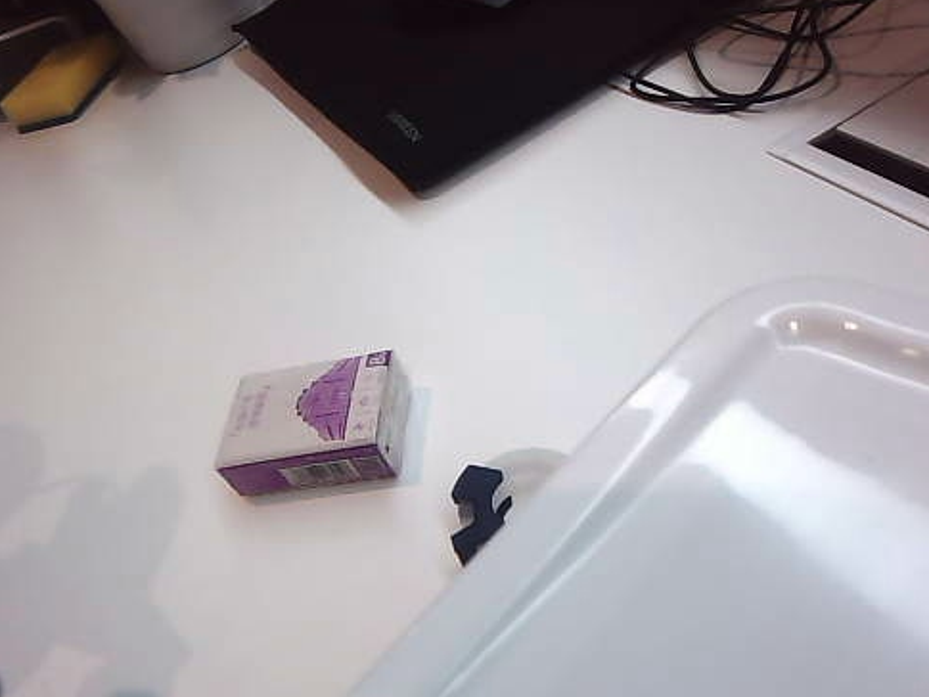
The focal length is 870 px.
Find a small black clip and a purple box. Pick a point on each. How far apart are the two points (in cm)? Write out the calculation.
Small black clip: pixel (475, 489), depth: about 31.6 cm
Purple box: pixel (318, 426), depth: about 35.1 cm
Offset in the image plane: about 6.5 cm
Depth offset = 35.1 - 31.6 = 3.5 cm
Straight-line distance = sqrt(offset in the image plane^2 + depth offset^2) = sqrt(6.5^2 + 3.5^2) = 7.4 cm
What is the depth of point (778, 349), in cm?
32.9
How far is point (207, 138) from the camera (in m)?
0.640
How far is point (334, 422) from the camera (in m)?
0.350
